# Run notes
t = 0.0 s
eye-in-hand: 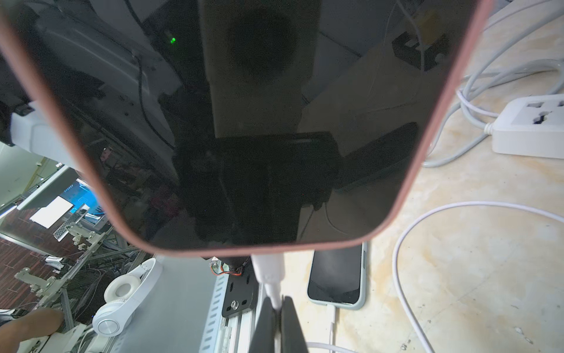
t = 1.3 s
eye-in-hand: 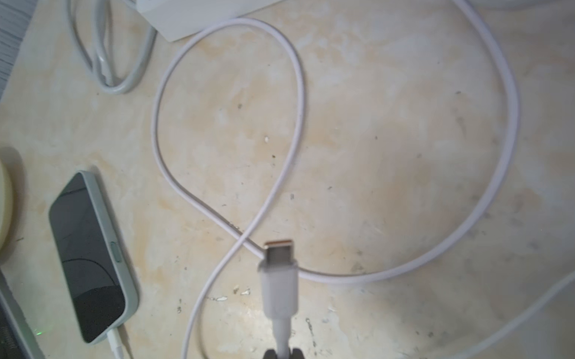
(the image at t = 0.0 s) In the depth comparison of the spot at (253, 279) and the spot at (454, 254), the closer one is the spot at (454, 254).
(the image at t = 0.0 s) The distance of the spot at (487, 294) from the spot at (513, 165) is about 129 millimeters.
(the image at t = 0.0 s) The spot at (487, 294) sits 159 millimeters from the camera.
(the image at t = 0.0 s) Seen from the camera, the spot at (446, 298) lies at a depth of 172 millimeters.
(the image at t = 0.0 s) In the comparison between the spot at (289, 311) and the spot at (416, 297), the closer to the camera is the spot at (289, 311).
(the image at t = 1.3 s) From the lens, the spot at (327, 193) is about 158 millimeters away.
